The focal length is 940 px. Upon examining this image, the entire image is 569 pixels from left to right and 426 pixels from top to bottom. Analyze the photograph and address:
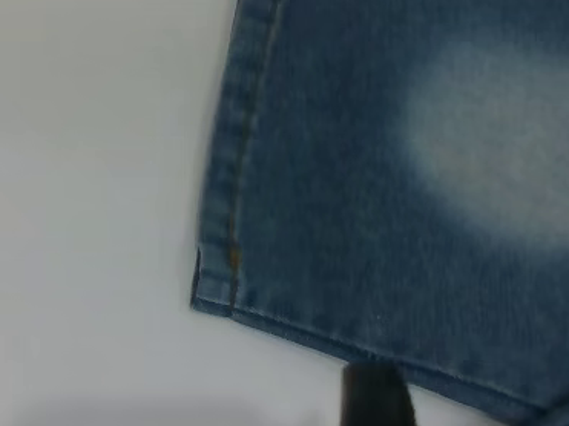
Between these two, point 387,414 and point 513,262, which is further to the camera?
point 513,262

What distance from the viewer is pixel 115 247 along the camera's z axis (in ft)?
1.283

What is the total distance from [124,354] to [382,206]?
0.126 metres

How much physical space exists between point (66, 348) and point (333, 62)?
0.172 m

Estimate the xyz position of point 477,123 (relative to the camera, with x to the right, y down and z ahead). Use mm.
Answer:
(86, -40, 424)

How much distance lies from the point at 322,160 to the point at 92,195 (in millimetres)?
100

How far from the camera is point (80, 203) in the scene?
1.295 ft

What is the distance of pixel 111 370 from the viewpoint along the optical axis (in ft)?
1.233

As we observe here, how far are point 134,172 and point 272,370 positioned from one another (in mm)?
103

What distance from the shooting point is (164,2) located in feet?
1.404

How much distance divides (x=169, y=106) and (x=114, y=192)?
0.046 metres

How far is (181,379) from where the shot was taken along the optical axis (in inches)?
14.89

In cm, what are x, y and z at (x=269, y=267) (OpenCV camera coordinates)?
(-0.6, 2.3, 39.3)

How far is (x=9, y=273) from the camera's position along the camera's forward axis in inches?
15.06

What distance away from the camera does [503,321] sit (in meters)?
0.397

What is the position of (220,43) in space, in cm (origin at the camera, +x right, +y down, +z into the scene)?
(-2.9, -7.7, 42.5)

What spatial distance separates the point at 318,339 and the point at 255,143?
0.295 ft

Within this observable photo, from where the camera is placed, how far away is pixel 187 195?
1.317 ft

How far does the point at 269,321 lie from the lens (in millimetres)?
388

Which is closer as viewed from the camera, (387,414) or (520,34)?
(387,414)
